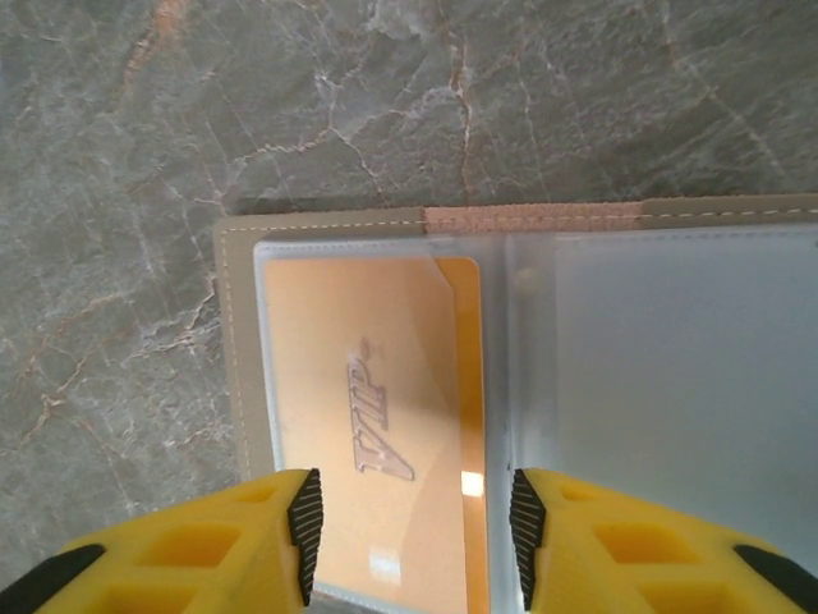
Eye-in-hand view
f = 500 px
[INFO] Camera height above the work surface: 10.4cm.
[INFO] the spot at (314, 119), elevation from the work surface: 0.0cm.
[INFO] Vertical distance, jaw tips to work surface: 2.7cm.
